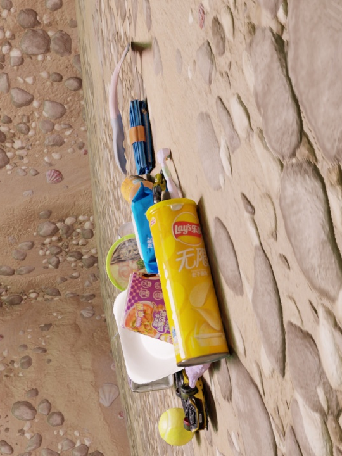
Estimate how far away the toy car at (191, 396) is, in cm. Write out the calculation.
Edges: (184, 369), (195, 432)
True span across the line of sight ≈ 10.1 cm
Apparent span = √((195 − 184)² + (432 − 369)²) = 64 px
Focal length ≈ 580 px
Depth = focal length × true span / apparent span = 580 × 10.1 / 64 = 91.5 cm
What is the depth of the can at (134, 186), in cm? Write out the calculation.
Edges: (124, 198), (152, 182)
True span across the line of sight ≈ 6.4 cm
Apparent span = √((152 − 124)² + (198 − 182)²) = 32 px
Depth = focal length × true span / apparent span = 580 × 6.4 / 32 = 116.0 cm
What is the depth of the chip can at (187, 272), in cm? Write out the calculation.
Edges: (170, 198), (204, 363)
True span across the line of sight ≈ 22.2 cm
Apparent span = √((204 − 170)² + (363 − 198)²) = 168 px
Depth = focal length × true span / apparent span = 580 × 22.2 / 168 = 76.6 cm
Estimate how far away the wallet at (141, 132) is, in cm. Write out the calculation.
Edges: (137, 99), (143, 174)
True span across the line of sight ≈ 14.7 cm
Apparent span = √((143 − 137)² + (174 − 99)²) = 75 px
Depth = focal length × true span / apparent span = 580 × 14.7 / 75 = 113.7 cm
